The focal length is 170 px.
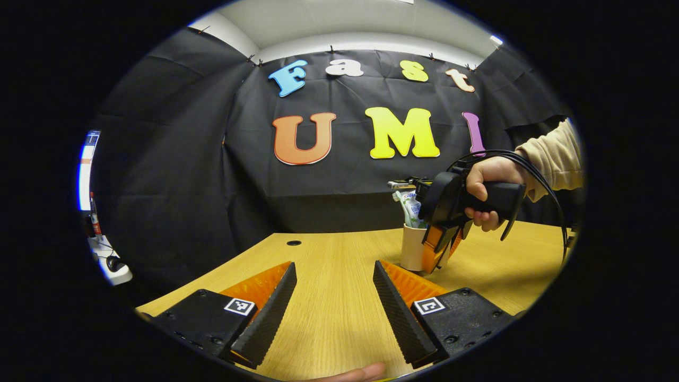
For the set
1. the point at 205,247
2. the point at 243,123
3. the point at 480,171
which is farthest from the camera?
the point at 243,123

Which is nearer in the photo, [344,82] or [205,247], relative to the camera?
[205,247]

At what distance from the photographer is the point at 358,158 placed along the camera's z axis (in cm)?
70.0

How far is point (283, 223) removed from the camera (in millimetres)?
703

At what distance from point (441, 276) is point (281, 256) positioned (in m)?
0.402

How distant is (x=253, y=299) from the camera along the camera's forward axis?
0.259 feet

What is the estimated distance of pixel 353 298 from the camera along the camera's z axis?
0.763ft

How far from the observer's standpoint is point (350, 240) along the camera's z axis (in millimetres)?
583

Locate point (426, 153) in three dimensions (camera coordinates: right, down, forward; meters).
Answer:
(0.417, -0.219, 0.686)

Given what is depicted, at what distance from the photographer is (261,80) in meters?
0.698

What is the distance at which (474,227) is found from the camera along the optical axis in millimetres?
517

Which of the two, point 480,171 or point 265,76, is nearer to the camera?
point 480,171

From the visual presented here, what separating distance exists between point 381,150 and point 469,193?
542mm

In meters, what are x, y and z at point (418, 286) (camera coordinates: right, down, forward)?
(0.057, 0.073, 0.093)

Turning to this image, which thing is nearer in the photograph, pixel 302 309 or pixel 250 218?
pixel 302 309

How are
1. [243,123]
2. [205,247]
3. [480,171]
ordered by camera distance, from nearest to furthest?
[480,171], [205,247], [243,123]

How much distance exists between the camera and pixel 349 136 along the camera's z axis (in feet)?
2.312

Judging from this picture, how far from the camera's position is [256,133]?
26.60 inches

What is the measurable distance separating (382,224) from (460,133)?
27.36 inches

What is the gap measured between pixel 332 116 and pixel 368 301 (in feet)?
2.558

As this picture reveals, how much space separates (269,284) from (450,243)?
278mm

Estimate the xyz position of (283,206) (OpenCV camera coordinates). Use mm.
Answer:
(-223, 54, 687)

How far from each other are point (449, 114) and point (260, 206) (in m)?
1.108
